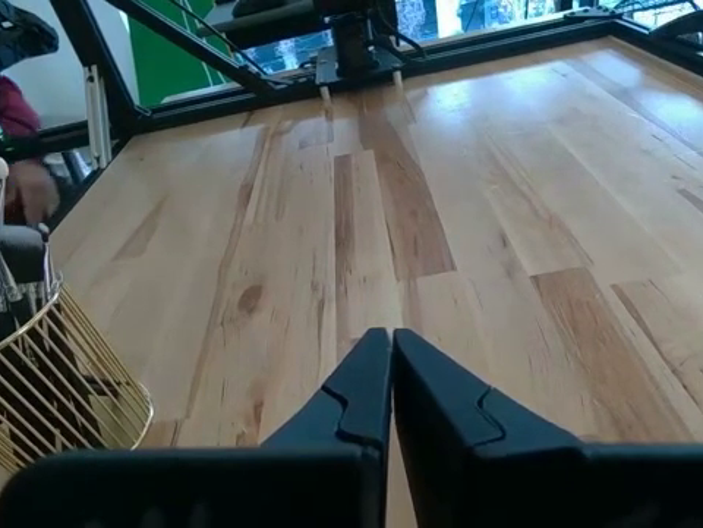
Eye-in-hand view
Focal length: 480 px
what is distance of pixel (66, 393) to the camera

Approximately 23.5 centimeters

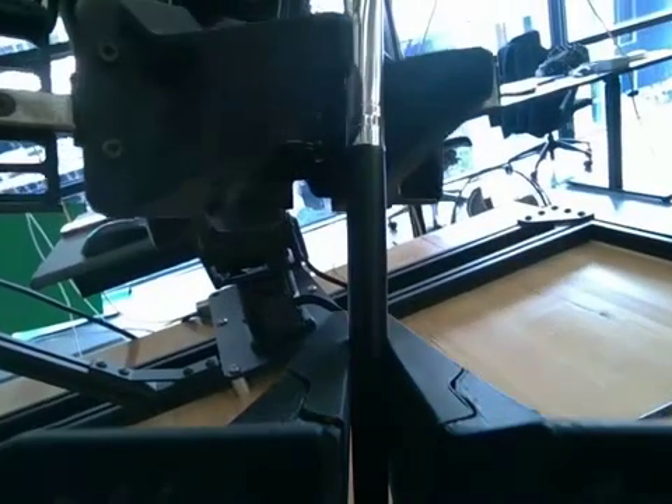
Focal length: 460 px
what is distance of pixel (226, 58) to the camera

Approximately 10.3 centimeters

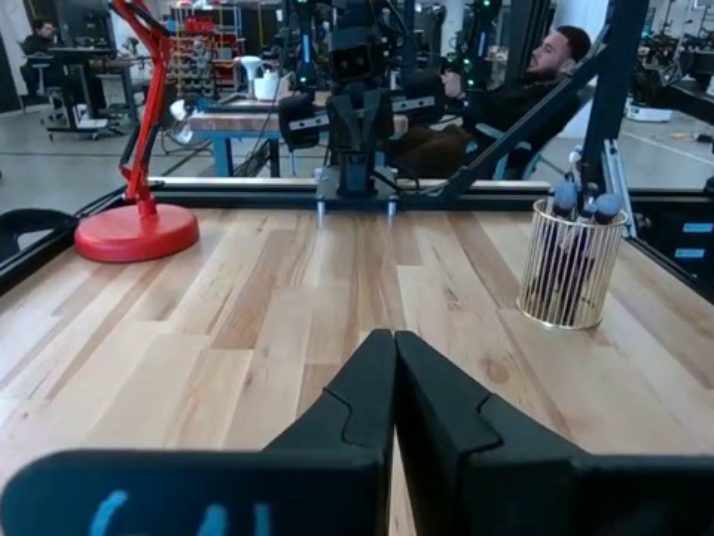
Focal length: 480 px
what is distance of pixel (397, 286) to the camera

Approximately 51.8 centimeters

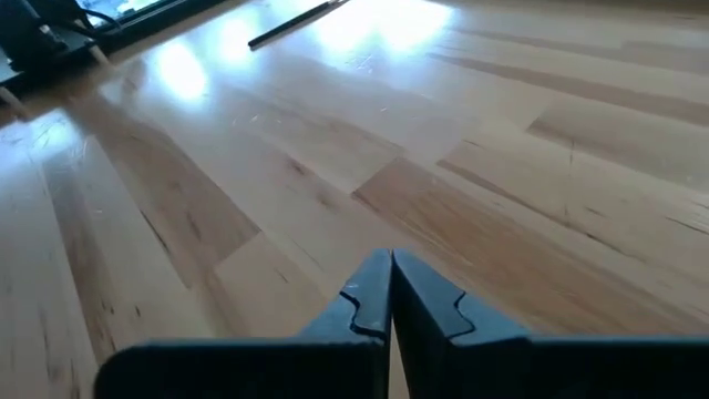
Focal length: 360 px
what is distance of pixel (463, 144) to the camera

Approximately 19.7 centimeters

